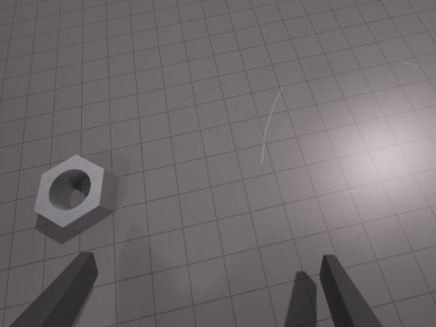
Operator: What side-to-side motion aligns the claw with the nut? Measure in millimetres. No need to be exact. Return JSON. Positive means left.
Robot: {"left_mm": 80}
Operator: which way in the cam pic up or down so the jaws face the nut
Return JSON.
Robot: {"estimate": "up"}
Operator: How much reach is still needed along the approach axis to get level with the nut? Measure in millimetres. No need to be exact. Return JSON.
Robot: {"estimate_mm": 37}
